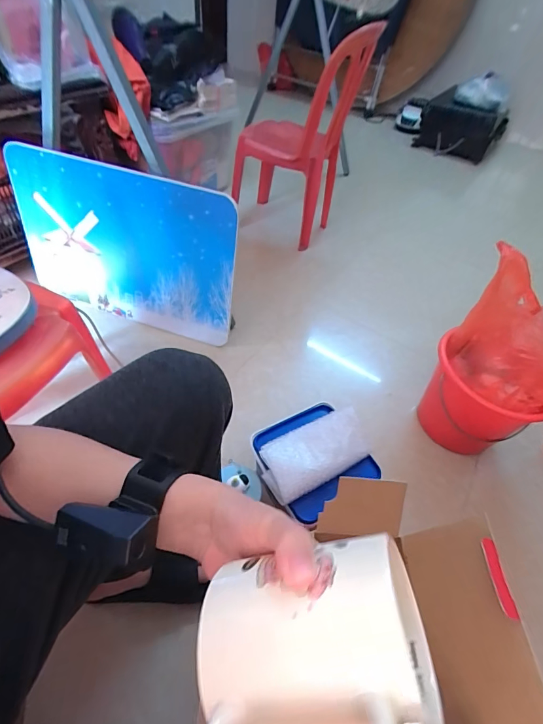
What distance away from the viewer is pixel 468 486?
810 millimetres

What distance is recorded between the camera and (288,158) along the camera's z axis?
1.097 meters

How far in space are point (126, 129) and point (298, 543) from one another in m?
1.125

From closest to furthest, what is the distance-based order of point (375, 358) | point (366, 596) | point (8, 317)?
point (366, 596) < point (8, 317) < point (375, 358)

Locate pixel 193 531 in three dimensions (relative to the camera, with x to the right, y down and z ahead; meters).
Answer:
(-0.055, 0.119, 0.258)

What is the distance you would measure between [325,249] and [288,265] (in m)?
0.181

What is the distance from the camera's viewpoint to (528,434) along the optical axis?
879 mm

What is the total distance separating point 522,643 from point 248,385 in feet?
2.221

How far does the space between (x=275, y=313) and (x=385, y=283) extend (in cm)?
41.2

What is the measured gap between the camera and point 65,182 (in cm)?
79.5

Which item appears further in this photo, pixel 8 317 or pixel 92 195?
pixel 92 195

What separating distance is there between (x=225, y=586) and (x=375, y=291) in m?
1.135

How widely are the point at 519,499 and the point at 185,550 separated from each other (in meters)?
0.819

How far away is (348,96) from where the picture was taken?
1.149 metres

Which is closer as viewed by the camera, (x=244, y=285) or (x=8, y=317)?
(x=8, y=317)

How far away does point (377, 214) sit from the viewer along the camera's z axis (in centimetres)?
155.9

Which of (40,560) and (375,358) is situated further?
(375,358)

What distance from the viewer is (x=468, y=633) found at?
378 millimetres

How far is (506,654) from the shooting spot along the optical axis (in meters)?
0.343

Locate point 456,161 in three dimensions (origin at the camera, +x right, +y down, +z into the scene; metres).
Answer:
(1.141, -1.238, 2.259)

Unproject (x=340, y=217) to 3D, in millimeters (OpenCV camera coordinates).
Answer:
(287, -604, 1524)

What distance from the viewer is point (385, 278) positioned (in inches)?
49.08

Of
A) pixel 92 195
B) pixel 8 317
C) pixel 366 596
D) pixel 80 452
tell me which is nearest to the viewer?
pixel 366 596
